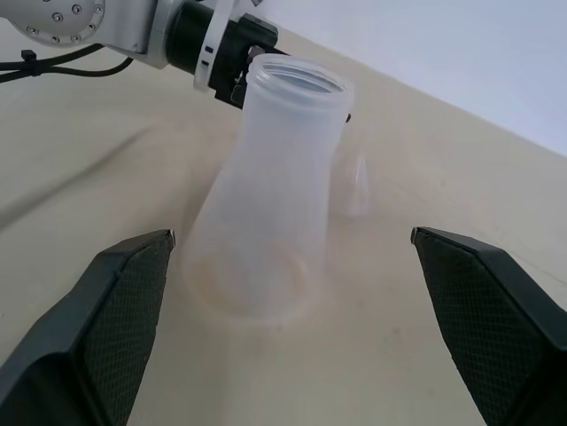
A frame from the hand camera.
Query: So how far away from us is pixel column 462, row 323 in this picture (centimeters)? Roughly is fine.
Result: 8
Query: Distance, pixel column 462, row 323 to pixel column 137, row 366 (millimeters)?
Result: 71
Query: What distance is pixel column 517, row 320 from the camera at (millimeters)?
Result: 62
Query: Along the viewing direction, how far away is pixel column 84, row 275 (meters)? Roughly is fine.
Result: 0.07
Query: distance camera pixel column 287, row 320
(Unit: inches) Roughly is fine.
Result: 8
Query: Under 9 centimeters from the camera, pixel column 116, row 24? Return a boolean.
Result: False
